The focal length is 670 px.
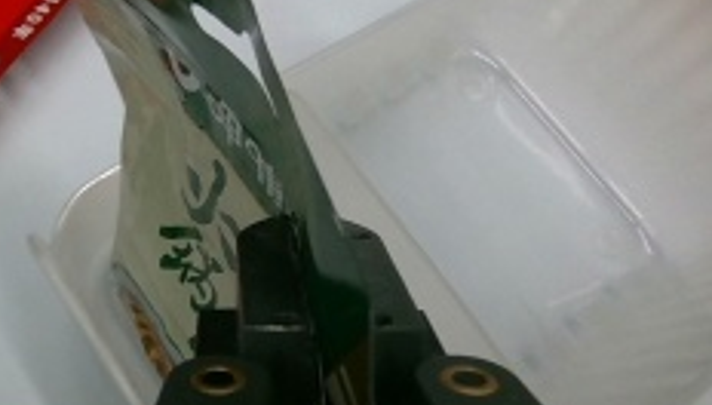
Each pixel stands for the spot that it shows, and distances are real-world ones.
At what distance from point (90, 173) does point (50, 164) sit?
16 mm

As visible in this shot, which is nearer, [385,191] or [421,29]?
[385,191]

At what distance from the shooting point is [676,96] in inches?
10.88

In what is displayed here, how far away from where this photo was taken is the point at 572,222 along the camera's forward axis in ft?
0.983

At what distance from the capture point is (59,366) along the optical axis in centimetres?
21.5

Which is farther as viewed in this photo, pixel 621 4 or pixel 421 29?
pixel 421 29

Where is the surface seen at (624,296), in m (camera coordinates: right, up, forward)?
(0.107, -0.038, 0.291)

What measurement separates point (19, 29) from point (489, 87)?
202mm

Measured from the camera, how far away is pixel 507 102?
31.4cm

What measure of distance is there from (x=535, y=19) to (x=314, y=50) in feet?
0.305

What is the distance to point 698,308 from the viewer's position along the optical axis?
28.6cm

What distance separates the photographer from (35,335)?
216 mm

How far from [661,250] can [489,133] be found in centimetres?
8.5

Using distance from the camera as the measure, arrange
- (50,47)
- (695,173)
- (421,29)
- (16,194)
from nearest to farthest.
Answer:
(16,194) < (50,47) < (695,173) < (421,29)

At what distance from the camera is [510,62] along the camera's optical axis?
318 millimetres

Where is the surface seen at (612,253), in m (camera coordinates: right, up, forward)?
(0.105, -0.022, 0.299)

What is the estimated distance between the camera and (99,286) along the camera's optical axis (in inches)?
8.96

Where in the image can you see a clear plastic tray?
[578, 151]
